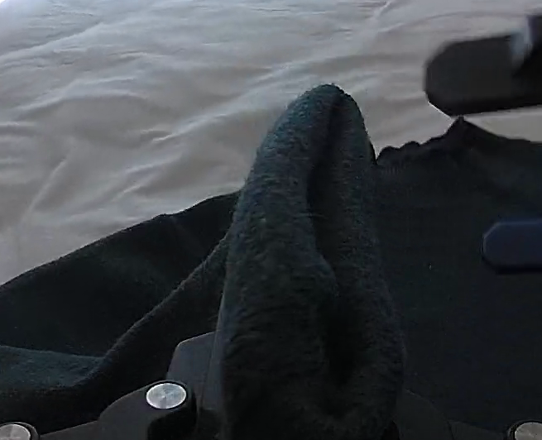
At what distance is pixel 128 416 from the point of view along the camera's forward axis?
8.2 cm

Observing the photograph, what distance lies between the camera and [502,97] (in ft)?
0.357

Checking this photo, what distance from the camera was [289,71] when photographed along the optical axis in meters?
0.690

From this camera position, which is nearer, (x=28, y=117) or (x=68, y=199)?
(x=68, y=199)

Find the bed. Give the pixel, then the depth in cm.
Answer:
(120,95), 62.9 cm

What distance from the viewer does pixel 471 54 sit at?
11.3 cm

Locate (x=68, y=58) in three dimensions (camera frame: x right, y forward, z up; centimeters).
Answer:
(-32.9, 75.5, 25.5)

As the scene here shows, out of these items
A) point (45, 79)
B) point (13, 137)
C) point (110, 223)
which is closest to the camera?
point (110, 223)

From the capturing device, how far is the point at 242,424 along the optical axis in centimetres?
7.9

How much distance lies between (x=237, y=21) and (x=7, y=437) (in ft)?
3.034

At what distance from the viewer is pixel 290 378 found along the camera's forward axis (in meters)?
0.081

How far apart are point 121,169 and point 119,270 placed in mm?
208

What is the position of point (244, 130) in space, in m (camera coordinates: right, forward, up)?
(-0.029, 0.551, 0.097)

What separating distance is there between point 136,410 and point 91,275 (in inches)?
9.49

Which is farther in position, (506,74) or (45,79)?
(45,79)

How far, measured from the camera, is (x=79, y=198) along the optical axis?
45.4cm

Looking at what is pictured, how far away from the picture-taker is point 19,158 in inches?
19.96

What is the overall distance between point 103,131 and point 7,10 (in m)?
0.810
